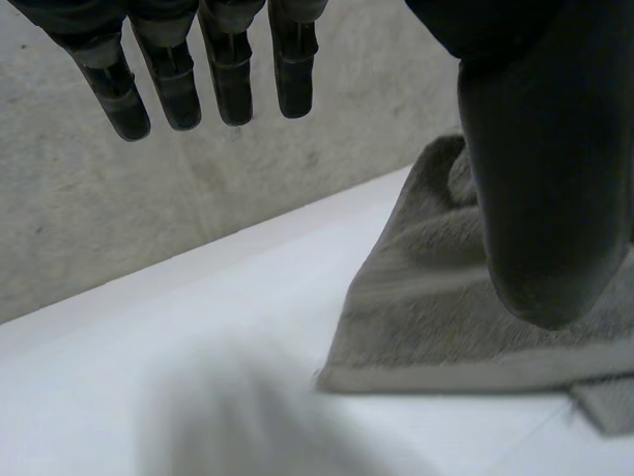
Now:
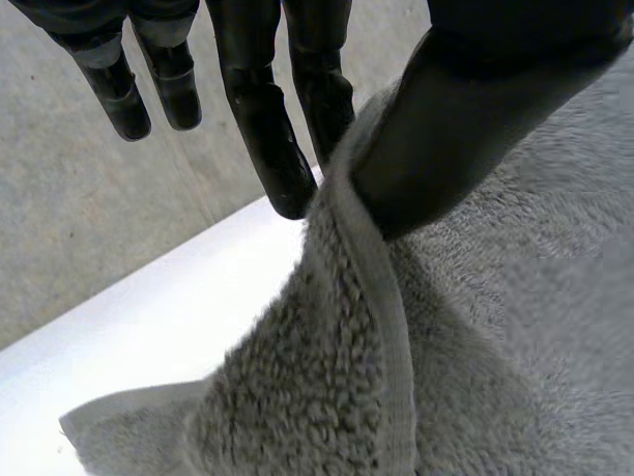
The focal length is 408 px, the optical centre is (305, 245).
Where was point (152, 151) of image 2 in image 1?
[149, 150]
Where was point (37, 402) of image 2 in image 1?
out of view
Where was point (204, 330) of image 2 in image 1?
[129, 384]
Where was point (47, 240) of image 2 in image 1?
[9, 231]
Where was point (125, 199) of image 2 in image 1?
[110, 198]
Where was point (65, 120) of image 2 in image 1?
[54, 100]
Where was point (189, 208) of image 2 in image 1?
[182, 219]
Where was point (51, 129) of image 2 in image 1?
[35, 106]
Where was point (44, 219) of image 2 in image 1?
[9, 207]
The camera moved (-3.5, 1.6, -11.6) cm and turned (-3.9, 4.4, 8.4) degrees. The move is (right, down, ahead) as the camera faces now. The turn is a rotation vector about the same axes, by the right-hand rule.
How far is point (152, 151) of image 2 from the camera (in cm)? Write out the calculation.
Match in image 1: (149, 150)
Lens distortion: small
Without the rotation = (149, 150) rotated by (3.9, -4.4, -8.4) degrees = (94, 144)
Parallax in x = 94 - 152 = -58 px
Pixels from centre = 94 - 305 = -211 px
Depth = (focal length * move right - pixels from centre * move ahead) / parallax = (408 * (-3.5) - (-211) * (-11.6)) / (-58) = (-1428 - 2447.6) / (-58) = -3875.6 / (-58) = 66.8 cm
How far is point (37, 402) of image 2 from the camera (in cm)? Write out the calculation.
Match in image 1: out of view, so can't triangulate
Depth: about 40.1 cm
